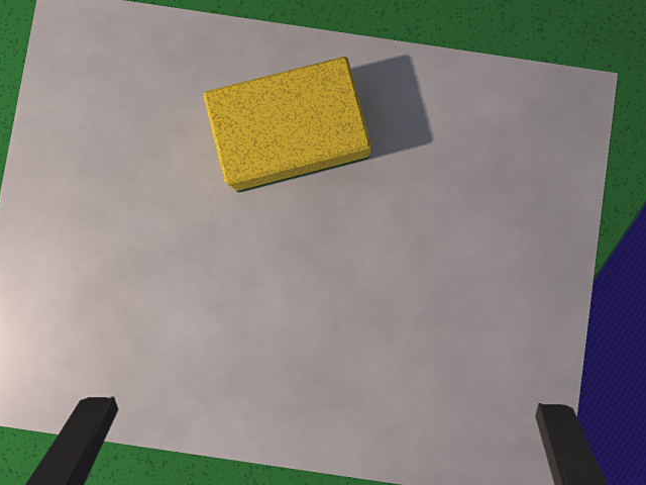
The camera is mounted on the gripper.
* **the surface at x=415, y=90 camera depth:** 38 centimetres
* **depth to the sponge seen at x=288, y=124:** 35 centimetres
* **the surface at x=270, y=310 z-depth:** 38 centimetres
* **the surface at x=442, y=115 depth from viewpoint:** 38 centimetres
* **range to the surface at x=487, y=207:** 37 centimetres
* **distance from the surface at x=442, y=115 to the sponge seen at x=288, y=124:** 10 centimetres
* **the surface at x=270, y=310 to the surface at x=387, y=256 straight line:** 8 centimetres
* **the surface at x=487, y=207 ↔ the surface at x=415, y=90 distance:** 9 centimetres
